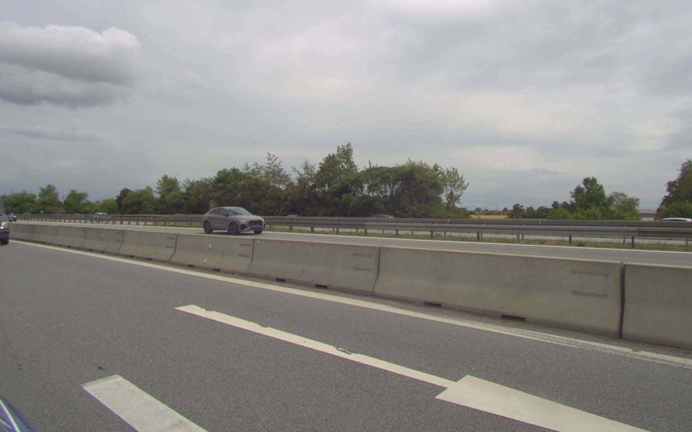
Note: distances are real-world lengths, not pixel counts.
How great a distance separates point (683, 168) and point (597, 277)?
66.3 metres

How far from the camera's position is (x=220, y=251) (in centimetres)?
1023

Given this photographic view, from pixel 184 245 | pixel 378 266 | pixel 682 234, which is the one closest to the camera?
pixel 378 266

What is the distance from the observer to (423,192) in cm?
5216

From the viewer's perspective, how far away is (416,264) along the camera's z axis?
6673 millimetres

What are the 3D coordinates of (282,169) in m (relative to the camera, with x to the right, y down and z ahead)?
(-11.68, -8.33, 77.32)

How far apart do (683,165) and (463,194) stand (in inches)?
1135

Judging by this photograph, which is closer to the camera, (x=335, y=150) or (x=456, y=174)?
(x=456, y=174)

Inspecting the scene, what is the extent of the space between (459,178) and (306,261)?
52.9m

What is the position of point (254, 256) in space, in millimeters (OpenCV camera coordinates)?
(-2032, 861, 9396)

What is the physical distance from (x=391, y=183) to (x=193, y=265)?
145ft

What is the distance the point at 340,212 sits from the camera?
5787cm

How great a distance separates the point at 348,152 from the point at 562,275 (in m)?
60.9

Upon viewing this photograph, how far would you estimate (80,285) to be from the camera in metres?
8.37

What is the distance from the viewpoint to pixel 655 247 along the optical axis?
49.7 feet

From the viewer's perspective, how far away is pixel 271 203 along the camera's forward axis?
7134 centimetres

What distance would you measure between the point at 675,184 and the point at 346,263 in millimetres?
68669

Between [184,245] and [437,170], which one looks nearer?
[184,245]

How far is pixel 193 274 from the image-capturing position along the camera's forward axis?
977 centimetres

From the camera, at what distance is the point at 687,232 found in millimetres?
13913

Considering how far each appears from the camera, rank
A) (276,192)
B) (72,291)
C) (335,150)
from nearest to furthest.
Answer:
(72,291)
(335,150)
(276,192)

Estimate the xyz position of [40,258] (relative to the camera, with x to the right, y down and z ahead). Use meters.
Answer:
(-9.76, 1.31, 13.55)

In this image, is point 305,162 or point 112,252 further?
point 305,162
